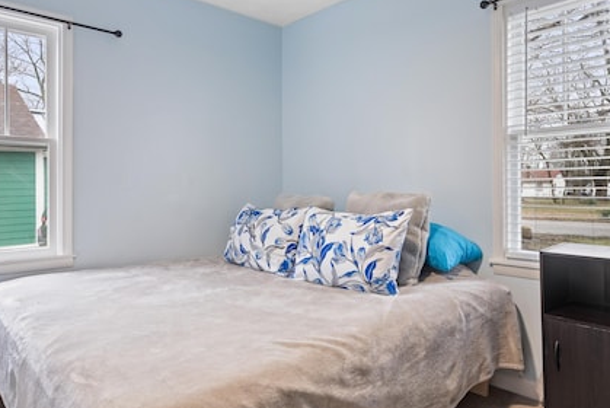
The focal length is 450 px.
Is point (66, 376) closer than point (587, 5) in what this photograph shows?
Yes

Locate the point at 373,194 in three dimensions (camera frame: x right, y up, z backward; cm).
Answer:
(42, 6, -272)

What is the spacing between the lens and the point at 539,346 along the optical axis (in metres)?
2.36

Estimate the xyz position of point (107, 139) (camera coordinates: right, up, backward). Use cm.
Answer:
(-129, 43, -291)

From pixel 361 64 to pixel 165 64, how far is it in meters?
1.41

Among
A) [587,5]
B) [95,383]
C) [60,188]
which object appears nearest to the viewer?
[95,383]

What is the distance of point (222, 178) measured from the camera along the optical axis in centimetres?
350

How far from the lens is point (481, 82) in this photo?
253cm

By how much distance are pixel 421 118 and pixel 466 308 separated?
128 centimetres

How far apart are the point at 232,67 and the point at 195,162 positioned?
83 centimetres

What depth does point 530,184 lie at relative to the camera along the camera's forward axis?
7.96 feet

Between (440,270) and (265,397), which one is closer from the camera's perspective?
(265,397)

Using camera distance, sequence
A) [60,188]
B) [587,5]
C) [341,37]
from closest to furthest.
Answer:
[587,5]
[60,188]
[341,37]

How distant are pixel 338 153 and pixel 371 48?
2.60ft

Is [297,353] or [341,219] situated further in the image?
[341,219]

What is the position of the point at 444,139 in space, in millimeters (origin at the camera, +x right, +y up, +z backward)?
(854, 399, -2713)

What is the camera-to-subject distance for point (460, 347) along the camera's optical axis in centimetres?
197

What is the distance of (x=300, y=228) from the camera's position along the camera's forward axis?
2.72 m

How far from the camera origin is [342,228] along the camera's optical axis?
2372mm

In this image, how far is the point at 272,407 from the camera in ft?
4.08

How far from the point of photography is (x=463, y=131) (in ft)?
8.59

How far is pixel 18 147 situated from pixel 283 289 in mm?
1827

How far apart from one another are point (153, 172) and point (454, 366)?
227 cm
